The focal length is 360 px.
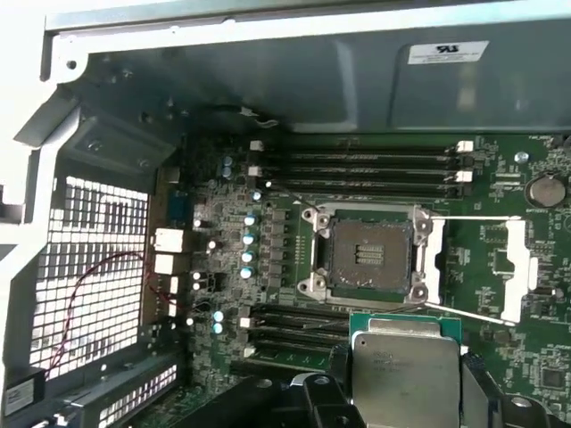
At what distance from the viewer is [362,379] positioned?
14.0cm

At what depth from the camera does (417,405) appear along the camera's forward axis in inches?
5.26

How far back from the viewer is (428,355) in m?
0.140

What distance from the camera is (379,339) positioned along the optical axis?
0.146 meters

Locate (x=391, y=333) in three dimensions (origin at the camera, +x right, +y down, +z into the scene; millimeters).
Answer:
(45, 48, 148)

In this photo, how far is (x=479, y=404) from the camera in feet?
0.370

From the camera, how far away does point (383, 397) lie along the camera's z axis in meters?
0.136

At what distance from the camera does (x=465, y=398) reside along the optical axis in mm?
129

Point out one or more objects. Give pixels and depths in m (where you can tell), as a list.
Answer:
- motherboard (268, 232)
- cpu (406, 369): 0.139 m

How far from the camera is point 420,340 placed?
144mm
